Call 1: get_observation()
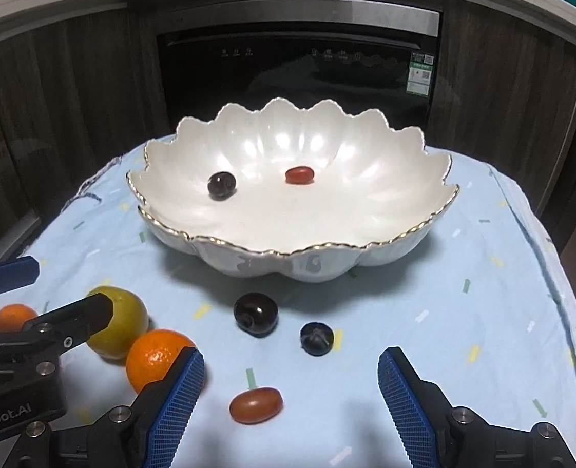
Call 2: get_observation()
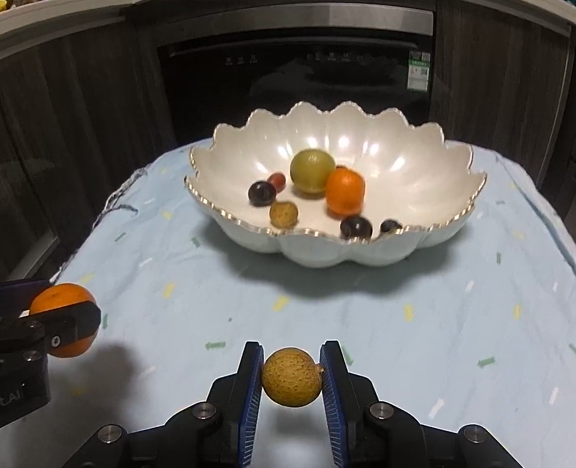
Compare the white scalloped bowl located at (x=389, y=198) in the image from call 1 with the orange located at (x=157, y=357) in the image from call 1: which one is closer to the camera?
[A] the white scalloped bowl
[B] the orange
B
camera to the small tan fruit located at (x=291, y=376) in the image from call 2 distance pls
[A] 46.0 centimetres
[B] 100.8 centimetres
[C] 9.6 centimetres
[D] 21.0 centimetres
C
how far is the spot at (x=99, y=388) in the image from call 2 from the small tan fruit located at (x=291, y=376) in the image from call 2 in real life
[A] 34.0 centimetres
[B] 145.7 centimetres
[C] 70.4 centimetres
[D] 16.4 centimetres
D
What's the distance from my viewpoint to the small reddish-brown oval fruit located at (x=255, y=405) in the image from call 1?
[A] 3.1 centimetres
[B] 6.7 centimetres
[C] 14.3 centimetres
C
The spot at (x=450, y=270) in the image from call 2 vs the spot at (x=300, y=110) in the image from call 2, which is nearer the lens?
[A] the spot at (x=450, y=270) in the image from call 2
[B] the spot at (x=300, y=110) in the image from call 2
A
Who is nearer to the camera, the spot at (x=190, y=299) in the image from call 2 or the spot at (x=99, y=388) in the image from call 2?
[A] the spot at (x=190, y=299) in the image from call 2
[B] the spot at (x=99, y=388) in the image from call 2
B
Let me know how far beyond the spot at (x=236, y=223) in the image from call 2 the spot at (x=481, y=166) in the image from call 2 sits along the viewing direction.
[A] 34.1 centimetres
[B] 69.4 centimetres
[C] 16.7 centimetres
C
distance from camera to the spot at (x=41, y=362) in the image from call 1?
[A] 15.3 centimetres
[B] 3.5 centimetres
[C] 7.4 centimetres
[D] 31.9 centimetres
C
